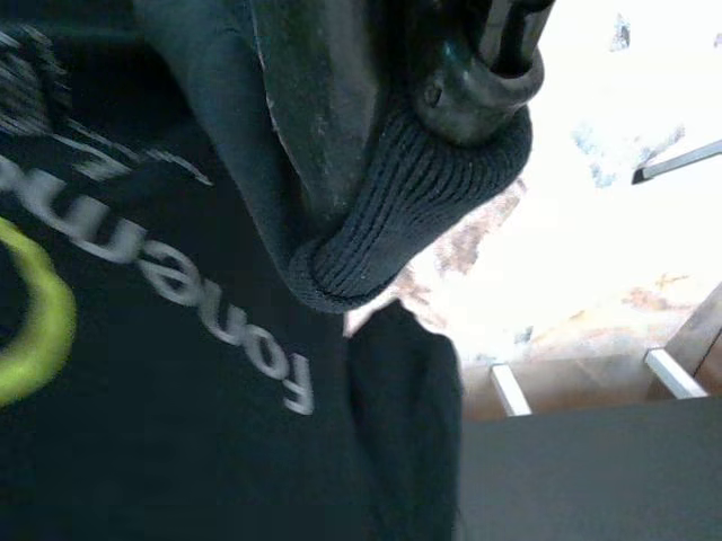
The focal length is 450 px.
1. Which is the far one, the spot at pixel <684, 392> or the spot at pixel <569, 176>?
The spot at pixel <684, 392>
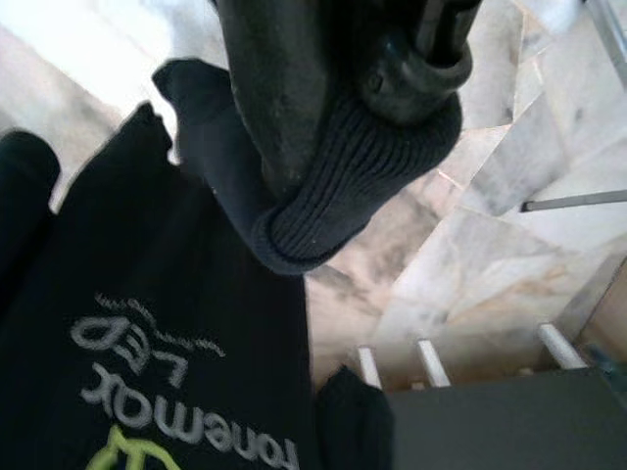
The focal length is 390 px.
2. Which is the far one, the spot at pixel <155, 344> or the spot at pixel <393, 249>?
The spot at pixel <393, 249>
